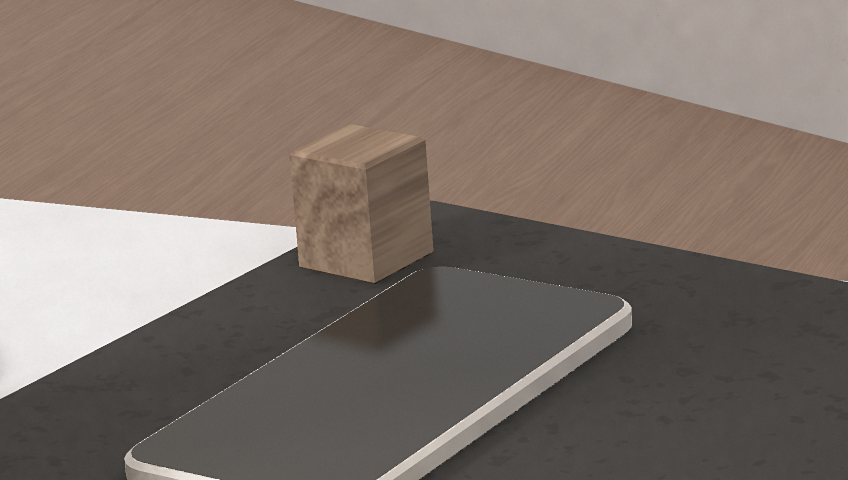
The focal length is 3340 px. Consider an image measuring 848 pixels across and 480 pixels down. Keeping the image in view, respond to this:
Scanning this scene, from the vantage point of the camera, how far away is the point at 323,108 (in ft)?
13.69

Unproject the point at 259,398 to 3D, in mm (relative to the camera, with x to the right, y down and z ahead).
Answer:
(-46, 44, 928)

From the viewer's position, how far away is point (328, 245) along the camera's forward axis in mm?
1030

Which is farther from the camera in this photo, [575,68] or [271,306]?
[575,68]

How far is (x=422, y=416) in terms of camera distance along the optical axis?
2.983 feet

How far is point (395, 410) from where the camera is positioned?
0.91m

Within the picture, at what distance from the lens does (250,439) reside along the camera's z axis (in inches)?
35.54

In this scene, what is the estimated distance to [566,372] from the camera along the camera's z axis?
94.6 cm

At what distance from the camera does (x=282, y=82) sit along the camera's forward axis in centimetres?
428.2

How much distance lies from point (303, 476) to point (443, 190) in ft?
9.80

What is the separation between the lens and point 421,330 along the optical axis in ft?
3.17

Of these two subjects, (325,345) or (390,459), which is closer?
(390,459)

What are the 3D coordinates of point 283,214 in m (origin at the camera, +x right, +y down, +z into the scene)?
(-0.161, -0.029, 3.824)

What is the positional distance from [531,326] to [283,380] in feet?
0.25

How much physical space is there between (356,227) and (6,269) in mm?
120
